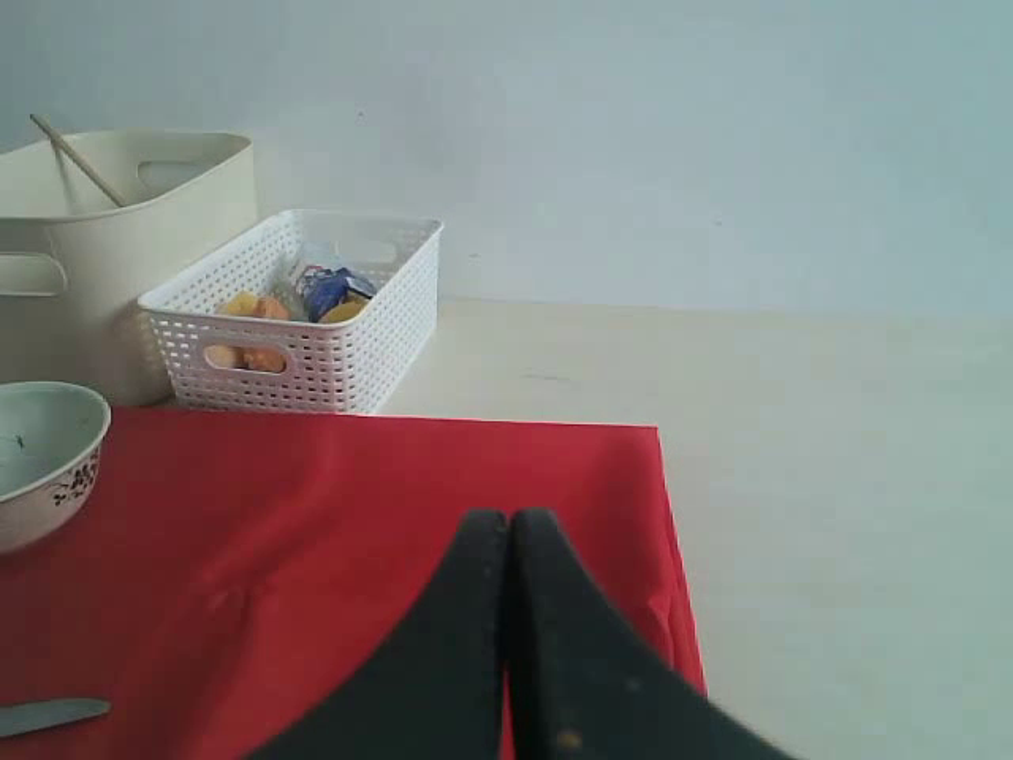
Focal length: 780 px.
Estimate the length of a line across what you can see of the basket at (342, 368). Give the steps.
Actual size ~ 21.7 cm
Opposite edges: (139, 303), (435, 318)
Apparent size = sqrt((435 - 139)**2 + (318 - 303)**2) = 296 px
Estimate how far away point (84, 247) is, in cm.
47.9
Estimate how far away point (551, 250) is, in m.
0.678
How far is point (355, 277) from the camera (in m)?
0.590
